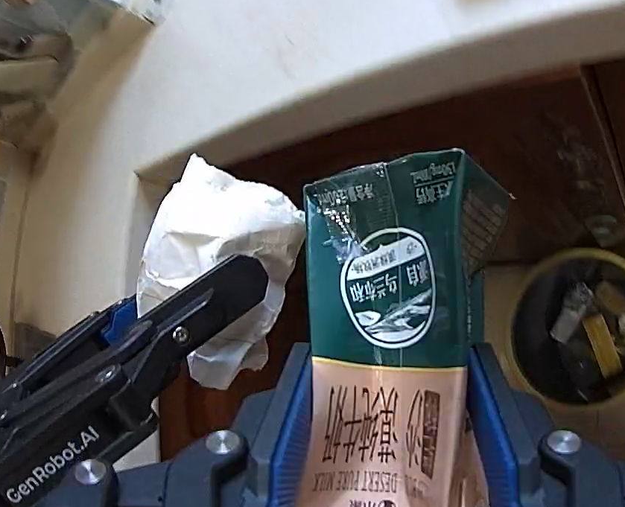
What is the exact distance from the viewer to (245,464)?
8.1cm

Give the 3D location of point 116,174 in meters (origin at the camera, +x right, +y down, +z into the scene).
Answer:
(-0.189, -0.072, 0.403)

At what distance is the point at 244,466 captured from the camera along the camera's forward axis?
0.264ft

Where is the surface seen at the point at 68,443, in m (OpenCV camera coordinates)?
(-0.065, 0.048, 0.098)

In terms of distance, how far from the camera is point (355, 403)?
104 mm

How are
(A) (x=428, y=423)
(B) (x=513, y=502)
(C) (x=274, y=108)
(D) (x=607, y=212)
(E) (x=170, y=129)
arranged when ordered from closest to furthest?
(B) (x=513, y=502)
(A) (x=428, y=423)
(C) (x=274, y=108)
(E) (x=170, y=129)
(D) (x=607, y=212)

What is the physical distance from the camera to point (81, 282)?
0.43 m

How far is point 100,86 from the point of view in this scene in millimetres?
523

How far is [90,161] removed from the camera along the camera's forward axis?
47.4 centimetres

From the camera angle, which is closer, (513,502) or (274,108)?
(513,502)

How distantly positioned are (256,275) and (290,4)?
0.20 m

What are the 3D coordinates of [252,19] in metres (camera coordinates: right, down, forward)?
(-0.047, -0.163, 0.291)

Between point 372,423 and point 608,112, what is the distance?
0.818ft

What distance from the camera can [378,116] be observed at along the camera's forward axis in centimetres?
25.3

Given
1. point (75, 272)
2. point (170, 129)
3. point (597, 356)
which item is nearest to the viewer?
point (170, 129)

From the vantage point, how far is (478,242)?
11.4cm

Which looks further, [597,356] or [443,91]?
[597,356]

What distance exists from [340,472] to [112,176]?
1.274 feet

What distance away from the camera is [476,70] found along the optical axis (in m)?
0.19

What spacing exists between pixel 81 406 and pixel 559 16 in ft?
0.69

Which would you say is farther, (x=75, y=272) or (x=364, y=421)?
(x=75, y=272)

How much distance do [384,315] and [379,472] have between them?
0.04m

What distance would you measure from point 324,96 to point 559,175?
7.72 inches
